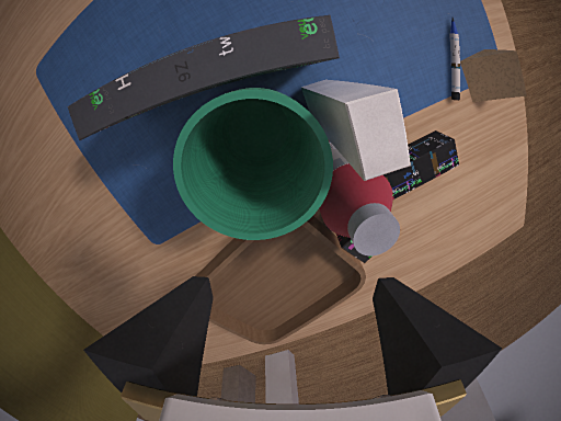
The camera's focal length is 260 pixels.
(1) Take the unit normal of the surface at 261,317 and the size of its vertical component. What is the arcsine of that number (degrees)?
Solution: 90°
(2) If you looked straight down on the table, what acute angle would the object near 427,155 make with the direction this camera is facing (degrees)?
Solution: 67°
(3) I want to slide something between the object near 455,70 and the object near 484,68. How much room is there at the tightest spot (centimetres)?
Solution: 0.6 cm
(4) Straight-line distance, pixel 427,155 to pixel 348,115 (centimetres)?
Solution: 16.4 cm
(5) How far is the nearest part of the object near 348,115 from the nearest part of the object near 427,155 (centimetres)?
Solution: 6.2 cm
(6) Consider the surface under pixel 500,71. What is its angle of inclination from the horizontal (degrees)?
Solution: 47°
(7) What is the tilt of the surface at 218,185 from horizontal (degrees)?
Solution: 87°
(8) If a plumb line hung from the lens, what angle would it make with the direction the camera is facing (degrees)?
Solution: 29°
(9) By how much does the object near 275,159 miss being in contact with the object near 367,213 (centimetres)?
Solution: 1.1 cm
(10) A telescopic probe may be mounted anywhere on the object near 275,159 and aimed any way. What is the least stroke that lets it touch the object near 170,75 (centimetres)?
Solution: 0.6 cm
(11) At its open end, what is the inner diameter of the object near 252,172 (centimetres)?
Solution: 7.6 cm
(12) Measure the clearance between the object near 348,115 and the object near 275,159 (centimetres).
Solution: 0.7 cm
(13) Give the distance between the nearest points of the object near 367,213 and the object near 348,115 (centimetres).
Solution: 1.8 cm
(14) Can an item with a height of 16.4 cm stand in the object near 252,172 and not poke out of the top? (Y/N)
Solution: N
